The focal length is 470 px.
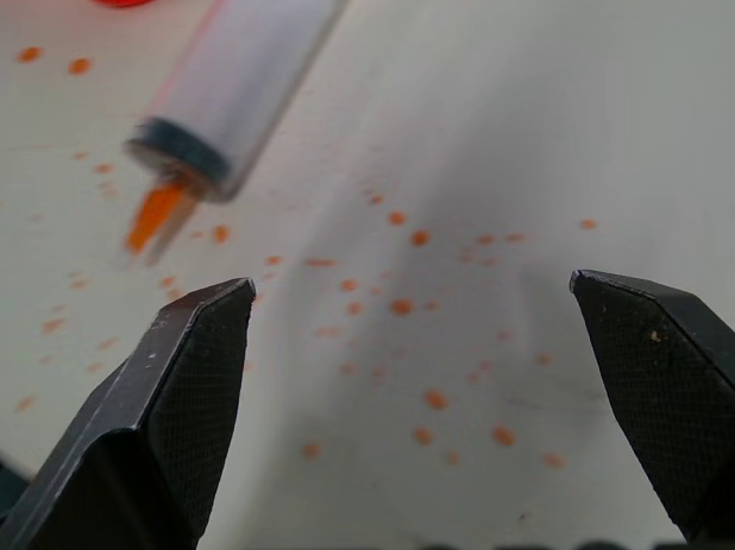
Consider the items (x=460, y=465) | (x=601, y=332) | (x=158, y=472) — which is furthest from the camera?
(x=460, y=465)

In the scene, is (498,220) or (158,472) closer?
(158,472)

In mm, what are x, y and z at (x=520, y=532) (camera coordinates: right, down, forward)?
(38, 65, 117)

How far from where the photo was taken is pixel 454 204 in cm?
15.5

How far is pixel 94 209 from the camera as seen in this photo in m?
0.171

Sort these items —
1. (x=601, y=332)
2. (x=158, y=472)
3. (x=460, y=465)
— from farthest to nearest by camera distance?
(x=460, y=465) → (x=601, y=332) → (x=158, y=472)

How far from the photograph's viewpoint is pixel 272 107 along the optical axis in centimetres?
17.3

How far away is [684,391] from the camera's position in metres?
0.069

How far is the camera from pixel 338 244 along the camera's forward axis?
0.156 meters

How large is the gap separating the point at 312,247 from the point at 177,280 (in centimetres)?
4.7

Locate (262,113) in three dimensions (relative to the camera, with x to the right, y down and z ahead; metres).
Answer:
(-0.038, -0.059, 0.171)

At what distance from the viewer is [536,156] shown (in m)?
0.156

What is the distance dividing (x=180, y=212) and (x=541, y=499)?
144 mm

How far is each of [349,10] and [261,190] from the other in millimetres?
84

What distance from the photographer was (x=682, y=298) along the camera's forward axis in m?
0.077

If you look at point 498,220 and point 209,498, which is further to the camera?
point 498,220

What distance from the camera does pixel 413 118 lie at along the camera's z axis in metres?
0.167

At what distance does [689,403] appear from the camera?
6.8 cm

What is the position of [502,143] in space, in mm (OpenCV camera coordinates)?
(46, -45, 160)

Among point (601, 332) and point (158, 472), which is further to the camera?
point (601, 332)

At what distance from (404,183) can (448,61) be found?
0.053 metres

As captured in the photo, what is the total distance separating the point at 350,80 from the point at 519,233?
85 millimetres

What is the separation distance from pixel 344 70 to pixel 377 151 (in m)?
0.038
